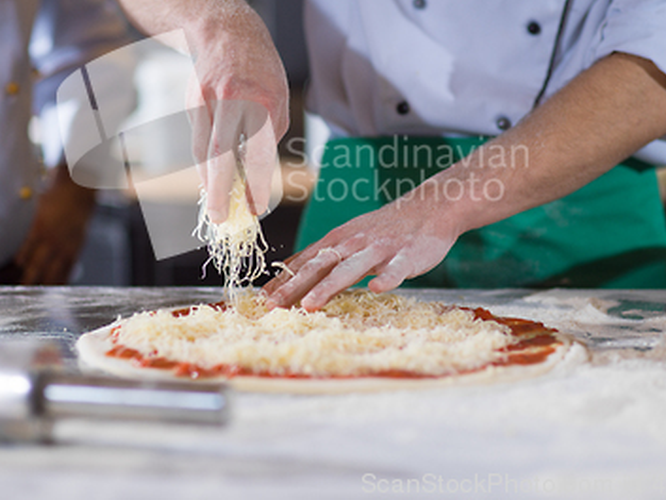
Which of these two is further from the camera: the green apron at x=519, y=242, the pizza dough at x=327, y=344?
Answer: The green apron.
Estimate the actual length of the pizza dough at x=327, y=344. Answer in cm.
Answer: 32.1 centimeters.
